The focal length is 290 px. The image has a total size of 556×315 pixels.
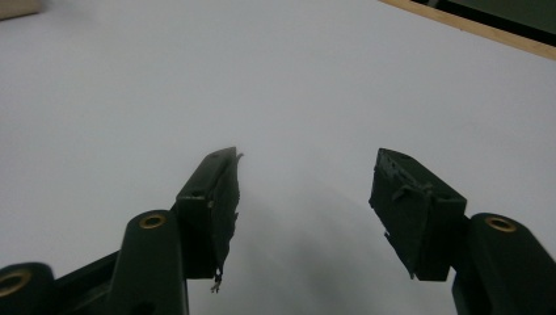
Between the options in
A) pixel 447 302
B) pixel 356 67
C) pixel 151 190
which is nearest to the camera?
pixel 447 302

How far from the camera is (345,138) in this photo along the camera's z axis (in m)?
0.204

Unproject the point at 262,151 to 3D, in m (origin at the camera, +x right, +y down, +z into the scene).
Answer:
(-0.010, -0.004, 0.190)

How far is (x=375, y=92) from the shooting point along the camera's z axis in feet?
0.794

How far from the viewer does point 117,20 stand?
28.6cm

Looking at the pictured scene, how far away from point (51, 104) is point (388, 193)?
0.232 m

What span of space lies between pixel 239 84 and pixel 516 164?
214 millimetres

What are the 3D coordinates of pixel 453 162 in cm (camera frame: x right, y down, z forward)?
(12.3, 0.3, 19.8)

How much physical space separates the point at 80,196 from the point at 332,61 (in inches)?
8.89

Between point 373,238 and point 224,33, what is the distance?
9.34 inches

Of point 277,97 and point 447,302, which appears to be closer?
point 447,302

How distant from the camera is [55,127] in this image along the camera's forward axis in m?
0.189

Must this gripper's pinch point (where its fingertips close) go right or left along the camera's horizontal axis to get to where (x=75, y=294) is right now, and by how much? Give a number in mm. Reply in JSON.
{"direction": "left", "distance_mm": 53}

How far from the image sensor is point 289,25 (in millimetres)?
307

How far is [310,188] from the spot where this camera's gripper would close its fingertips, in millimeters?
64

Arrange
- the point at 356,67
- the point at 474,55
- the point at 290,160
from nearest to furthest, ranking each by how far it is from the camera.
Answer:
the point at 290,160 < the point at 356,67 < the point at 474,55

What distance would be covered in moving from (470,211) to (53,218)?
0.237m

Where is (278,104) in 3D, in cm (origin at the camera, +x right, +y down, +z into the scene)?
(0.1, -4.1, 22.2)

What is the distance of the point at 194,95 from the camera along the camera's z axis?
222 millimetres

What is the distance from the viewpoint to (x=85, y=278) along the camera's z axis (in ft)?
0.204

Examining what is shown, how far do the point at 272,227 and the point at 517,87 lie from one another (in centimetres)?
27.4

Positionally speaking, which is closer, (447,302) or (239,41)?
(447,302)

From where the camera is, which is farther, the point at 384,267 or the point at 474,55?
the point at 474,55

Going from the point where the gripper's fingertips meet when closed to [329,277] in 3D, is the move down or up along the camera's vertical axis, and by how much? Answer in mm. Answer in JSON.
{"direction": "down", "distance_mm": 53}

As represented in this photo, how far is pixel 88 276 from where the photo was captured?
6.3 centimetres

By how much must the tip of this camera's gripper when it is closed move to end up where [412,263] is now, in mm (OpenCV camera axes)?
(27, 22, -36)

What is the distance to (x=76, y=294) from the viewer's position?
0.202 feet
